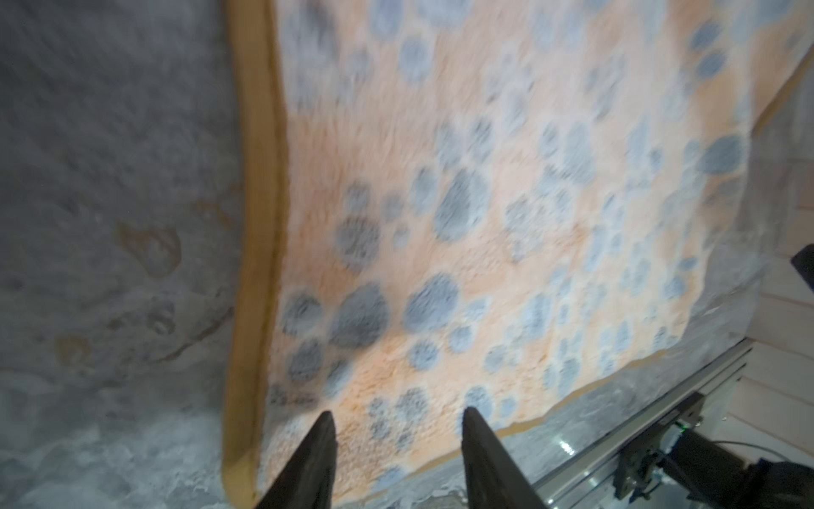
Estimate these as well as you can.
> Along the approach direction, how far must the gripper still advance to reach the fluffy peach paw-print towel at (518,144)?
6.0 cm ahead.
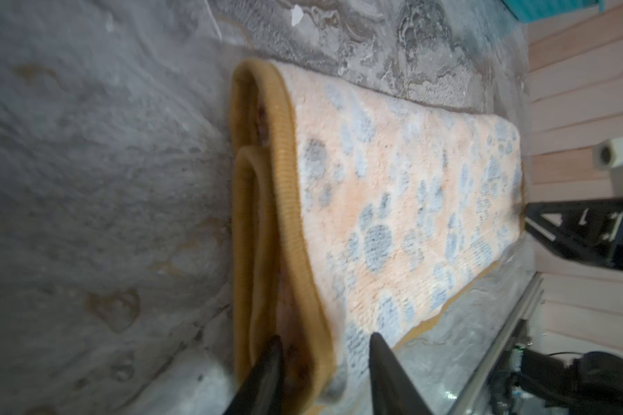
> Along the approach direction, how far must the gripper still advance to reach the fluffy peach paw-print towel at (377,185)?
5.6 cm ahead.
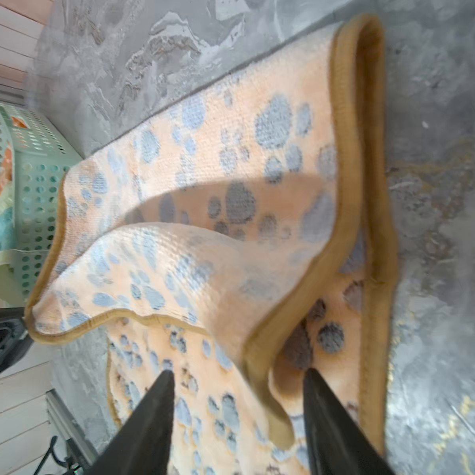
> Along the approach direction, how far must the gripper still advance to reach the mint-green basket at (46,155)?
29.2 cm ahead.
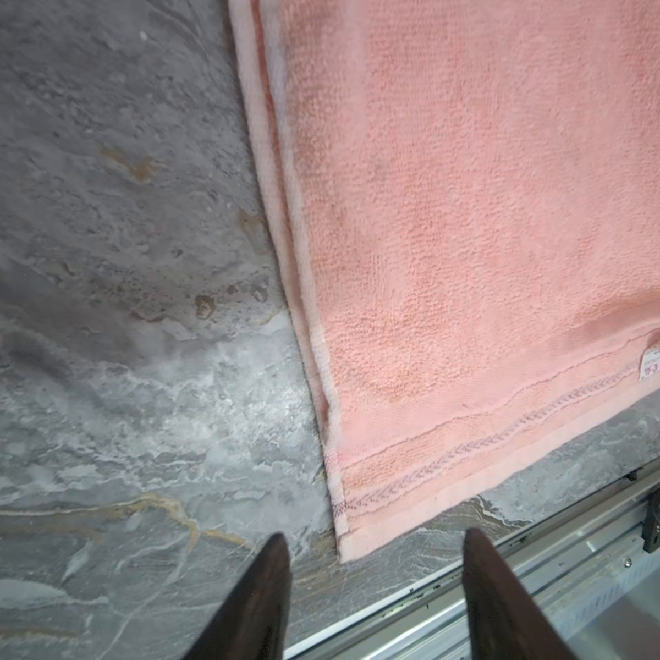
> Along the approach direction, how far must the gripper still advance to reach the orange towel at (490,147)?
12.4 cm ahead.
